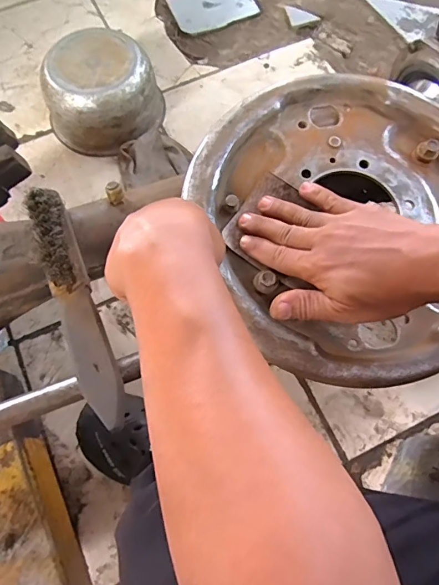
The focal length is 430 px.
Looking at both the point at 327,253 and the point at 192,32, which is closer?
the point at 327,253

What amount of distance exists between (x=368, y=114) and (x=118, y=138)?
0.543 metres

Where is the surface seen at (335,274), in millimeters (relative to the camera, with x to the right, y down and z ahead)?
(86, -13, 322)

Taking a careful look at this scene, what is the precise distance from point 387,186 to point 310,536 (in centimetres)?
33.9

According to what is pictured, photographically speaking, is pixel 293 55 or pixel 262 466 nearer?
pixel 262 466

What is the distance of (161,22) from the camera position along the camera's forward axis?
3.204 ft

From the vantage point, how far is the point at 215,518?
16.2 cm

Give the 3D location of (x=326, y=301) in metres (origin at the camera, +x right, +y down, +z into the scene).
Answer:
(0.082, 0.007, 0.331)

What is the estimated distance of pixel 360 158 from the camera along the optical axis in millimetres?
416

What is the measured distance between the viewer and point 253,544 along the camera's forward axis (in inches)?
6.02

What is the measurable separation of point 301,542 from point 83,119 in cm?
79.7

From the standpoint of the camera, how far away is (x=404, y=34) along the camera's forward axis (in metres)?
0.936

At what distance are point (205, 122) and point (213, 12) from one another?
0.989 ft

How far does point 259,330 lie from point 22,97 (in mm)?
837

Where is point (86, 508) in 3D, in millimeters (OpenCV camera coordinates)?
(-196, 317, 635)

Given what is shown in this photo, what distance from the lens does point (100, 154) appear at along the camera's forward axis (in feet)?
2.804

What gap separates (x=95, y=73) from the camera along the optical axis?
77.9 centimetres

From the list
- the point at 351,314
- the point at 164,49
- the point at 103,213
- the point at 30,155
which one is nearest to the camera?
the point at 351,314

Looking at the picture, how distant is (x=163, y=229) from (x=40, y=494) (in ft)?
1.380

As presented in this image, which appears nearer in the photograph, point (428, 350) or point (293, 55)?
point (428, 350)

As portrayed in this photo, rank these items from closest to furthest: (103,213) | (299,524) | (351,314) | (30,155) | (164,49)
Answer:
(299,524) < (351,314) < (103,213) < (30,155) < (164,49)

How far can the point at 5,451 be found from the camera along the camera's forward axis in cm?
51.2

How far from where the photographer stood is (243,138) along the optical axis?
0.419 metres
